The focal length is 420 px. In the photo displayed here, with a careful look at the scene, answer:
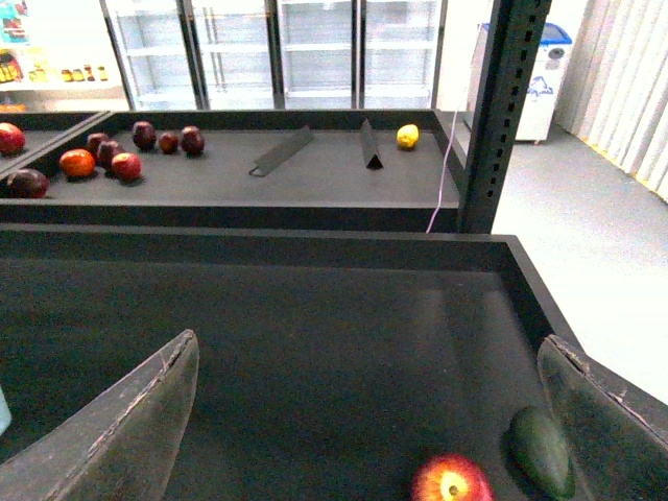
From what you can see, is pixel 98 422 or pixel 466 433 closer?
pixel 98 422

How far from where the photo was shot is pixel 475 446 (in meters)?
0.50

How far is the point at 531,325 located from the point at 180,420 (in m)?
0.65

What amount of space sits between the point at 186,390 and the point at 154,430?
1.4 cm

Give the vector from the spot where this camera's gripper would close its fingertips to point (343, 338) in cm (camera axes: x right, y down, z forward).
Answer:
(0.7, 10.7, 54.9)

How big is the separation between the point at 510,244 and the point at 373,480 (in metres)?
0.48

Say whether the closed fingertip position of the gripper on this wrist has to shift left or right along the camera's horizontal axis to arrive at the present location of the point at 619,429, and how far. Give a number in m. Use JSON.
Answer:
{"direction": "right", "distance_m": 0.044}

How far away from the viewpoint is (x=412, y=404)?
1.805 feet

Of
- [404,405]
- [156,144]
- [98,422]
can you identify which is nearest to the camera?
[98,422]

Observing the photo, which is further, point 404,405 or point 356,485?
point 404,405

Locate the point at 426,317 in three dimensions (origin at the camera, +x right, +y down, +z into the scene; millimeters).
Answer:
(153, 104, 690)

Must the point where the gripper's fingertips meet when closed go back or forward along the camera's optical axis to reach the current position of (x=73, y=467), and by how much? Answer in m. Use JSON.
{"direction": "back", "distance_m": 0.040}

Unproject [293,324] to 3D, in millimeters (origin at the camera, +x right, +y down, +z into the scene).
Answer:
(-66, 112, 678)

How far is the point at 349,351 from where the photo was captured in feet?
2.06

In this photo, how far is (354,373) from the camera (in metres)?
0.59

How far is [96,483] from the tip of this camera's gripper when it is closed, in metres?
0.06

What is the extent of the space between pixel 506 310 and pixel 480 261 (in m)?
0.11

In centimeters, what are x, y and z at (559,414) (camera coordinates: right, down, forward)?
(4.9, 3.5, 9.0)

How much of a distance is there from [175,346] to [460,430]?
1.668 feet

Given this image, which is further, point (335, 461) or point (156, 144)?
point (156, 144)

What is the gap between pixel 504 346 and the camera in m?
0.64

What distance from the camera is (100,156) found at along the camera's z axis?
3.921 ft

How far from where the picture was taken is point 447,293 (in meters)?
0.74

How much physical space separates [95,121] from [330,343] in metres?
1.28

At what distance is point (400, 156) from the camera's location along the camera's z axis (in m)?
1.28

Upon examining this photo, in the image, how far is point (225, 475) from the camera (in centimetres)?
47.1

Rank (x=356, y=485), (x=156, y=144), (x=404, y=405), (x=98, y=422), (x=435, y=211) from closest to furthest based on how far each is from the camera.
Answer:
(x=98, y=422)
(x=356, y=485)
(x=404, y=405)
(x=435, y=211)
(x=156, y=144)
